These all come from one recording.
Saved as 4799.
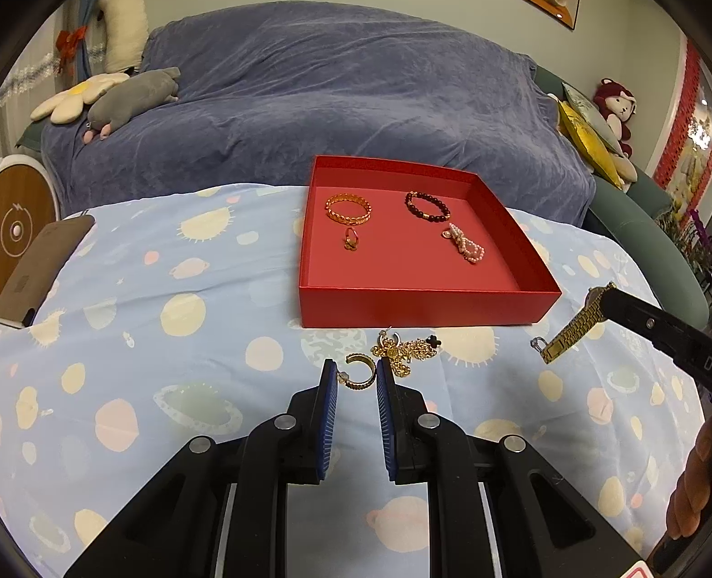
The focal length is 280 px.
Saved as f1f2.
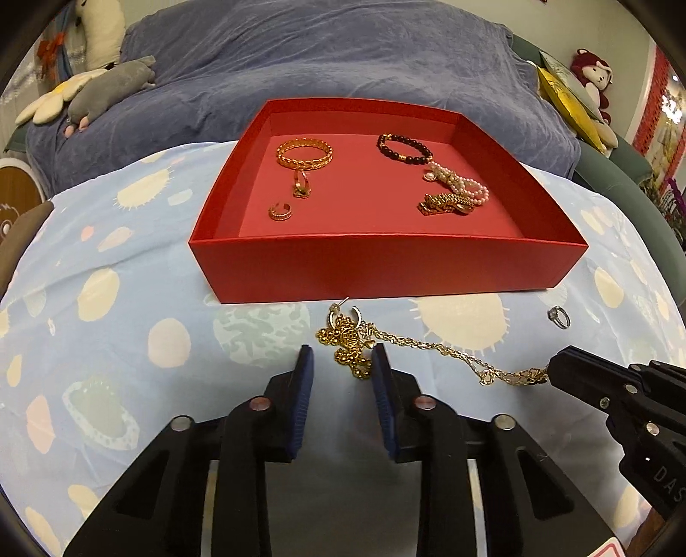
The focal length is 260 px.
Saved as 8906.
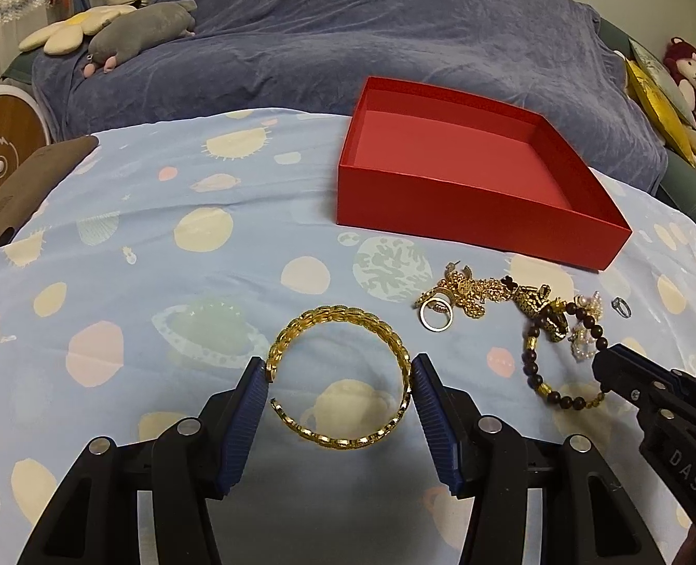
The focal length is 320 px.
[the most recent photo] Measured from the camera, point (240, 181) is 9.9 in away.
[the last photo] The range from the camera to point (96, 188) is 9.5 in.
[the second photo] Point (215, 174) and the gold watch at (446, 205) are 8.4 in apart.
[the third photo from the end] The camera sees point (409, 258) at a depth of 11.7 in.
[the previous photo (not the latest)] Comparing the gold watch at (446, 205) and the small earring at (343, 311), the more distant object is the gold watch.
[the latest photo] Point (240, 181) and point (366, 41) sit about 29.6 in from each other.
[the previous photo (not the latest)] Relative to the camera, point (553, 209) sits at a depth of 6.0 in.
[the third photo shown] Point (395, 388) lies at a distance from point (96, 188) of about 12.8 in.
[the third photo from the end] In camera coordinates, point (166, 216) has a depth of 11.8 in.
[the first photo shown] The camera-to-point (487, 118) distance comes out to 35.6 in.
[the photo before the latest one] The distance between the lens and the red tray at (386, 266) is 4.9 in.
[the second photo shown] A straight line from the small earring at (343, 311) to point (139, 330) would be 4.8 in long.
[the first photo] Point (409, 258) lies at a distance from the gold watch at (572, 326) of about 7.3 in.
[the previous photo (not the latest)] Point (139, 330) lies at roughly 4.8 in from the camera.
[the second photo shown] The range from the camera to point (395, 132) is 11.0 in.
